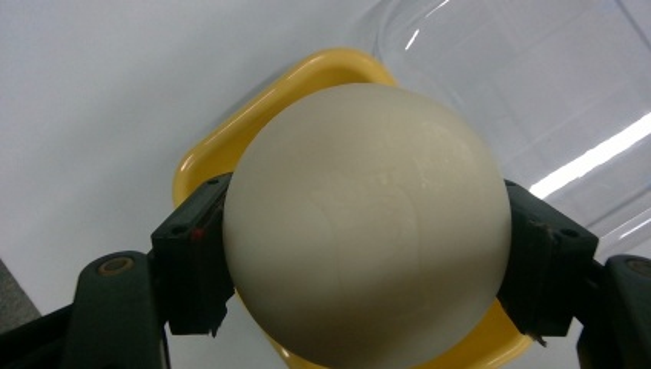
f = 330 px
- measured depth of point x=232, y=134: 124 mm
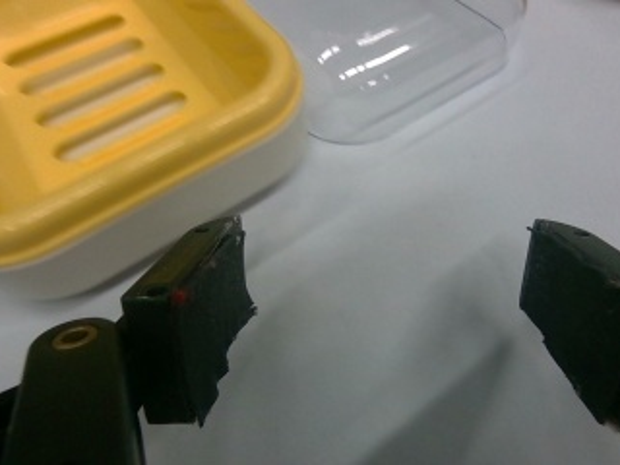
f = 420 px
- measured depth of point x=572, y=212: 124 mm
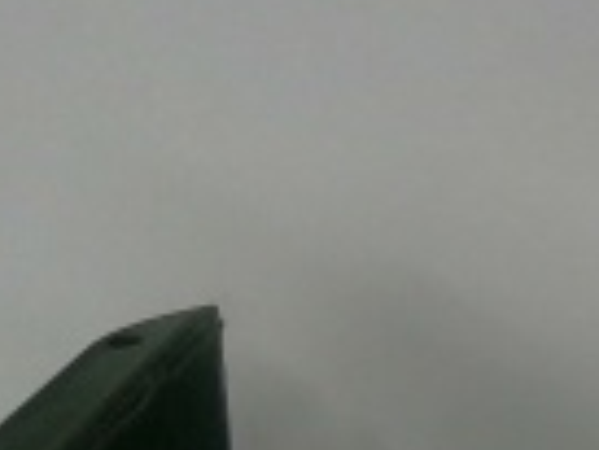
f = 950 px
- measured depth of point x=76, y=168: 162 mm
